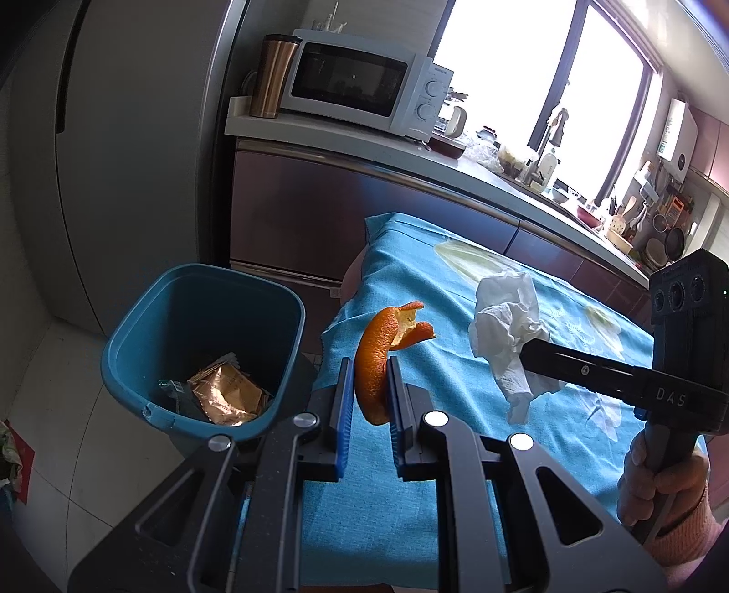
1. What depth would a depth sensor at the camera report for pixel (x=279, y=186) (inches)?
Approx. 22.1 in
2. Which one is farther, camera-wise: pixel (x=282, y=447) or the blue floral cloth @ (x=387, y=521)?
The blue floral cloth @ (x=387, y=521)
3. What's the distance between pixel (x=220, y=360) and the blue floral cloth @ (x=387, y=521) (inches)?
Approx. 11.3 in
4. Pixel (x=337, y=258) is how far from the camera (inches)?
Approx. 27.2 in
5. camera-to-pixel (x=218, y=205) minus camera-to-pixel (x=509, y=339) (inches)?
Approx. 17.4 in
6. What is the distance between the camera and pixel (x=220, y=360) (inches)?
Approx. 12.6 in
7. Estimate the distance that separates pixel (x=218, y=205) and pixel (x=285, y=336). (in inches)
Approx. 17.5 in
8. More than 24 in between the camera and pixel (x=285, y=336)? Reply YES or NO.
NO
